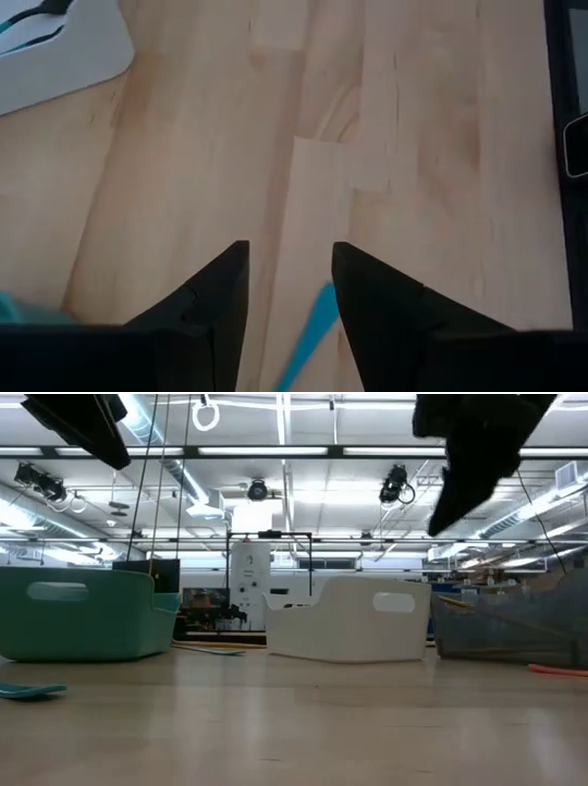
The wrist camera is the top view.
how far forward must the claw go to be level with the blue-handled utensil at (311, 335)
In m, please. 0.089 m forward.
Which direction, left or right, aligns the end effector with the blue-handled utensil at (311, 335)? Right, as far as I can tell.
